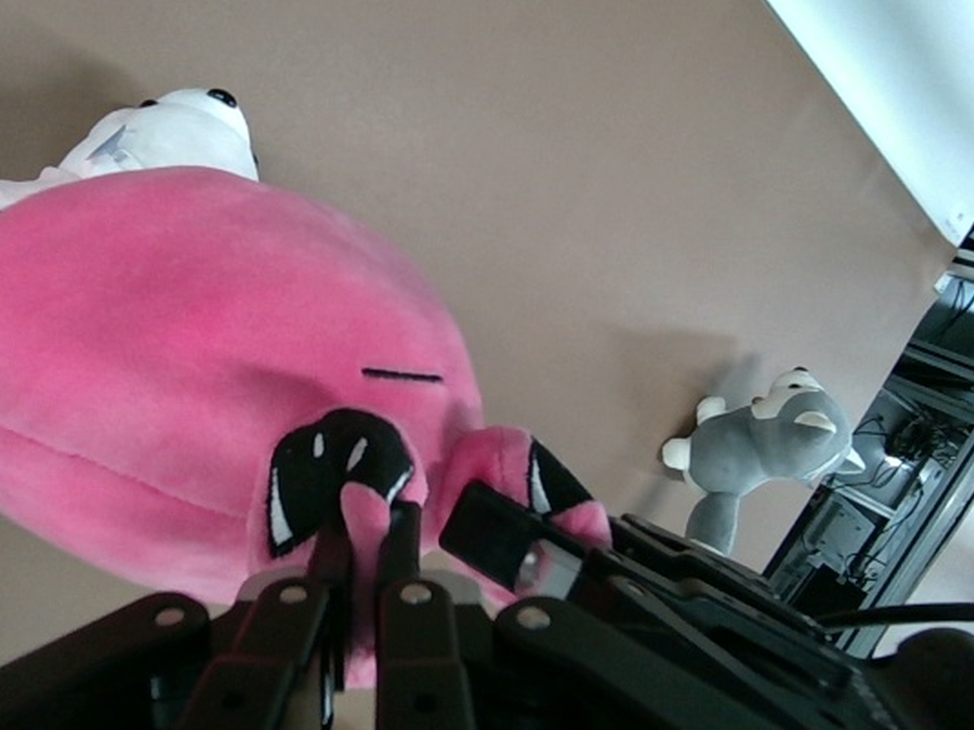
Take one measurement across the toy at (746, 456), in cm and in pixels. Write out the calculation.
Physical size ≈ 18.7 cm
Edge pixels: (698, 487), (834, 402)
Apparent size = √((834 - 698)² + (487 - 402)²) = 160 px
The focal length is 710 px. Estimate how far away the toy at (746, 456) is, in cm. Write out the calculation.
Distance from the camera = focal length · physical size / apparent size = 710 · 18.7 / 160 = 83.0 cm
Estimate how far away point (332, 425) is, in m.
0.164
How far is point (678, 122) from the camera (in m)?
0.719
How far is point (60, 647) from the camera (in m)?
0.103
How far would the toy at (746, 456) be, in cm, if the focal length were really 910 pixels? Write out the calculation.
Distance from the camera = focal length · physical size / apparent size = 910 · 18.7 / 160 = 106.4 cm
